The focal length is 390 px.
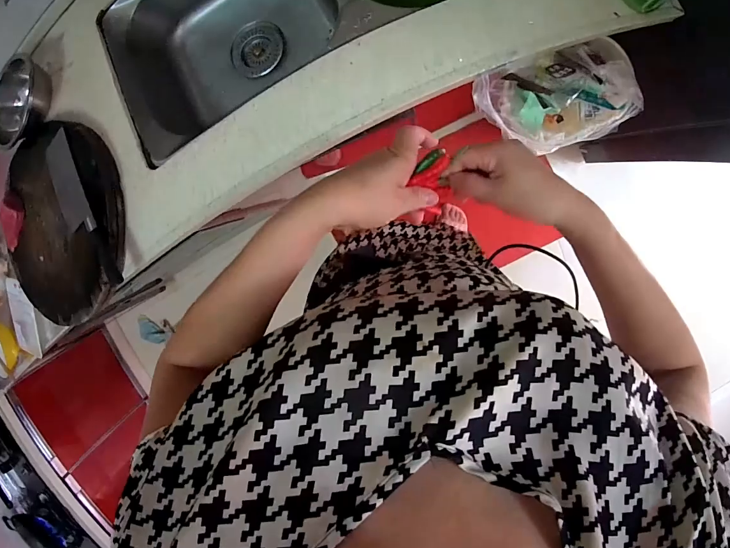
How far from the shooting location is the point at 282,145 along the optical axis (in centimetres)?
48.3

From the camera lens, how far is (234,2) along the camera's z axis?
599mm

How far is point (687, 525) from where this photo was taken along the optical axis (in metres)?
0.110

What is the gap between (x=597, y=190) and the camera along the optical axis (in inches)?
61.57

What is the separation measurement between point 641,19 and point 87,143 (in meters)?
0.847

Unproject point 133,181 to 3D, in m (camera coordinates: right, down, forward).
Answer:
(-0.361, -0.150, 0.522)

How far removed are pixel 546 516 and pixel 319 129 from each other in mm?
468

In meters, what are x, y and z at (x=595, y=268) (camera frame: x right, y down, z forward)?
(0.192, -0.007, 0.286)

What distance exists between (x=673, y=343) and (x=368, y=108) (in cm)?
42.4

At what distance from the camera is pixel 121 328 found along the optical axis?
1411mm

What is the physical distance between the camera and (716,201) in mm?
1315

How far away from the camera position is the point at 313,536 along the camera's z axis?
0.475ft

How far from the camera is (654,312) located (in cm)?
26.3

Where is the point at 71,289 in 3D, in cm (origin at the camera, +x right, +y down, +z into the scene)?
(-50.0, 1.5, 52.9)

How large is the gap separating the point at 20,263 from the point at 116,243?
12.00 inches

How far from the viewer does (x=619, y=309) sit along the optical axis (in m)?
0.282

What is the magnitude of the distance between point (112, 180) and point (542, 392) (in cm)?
61.3
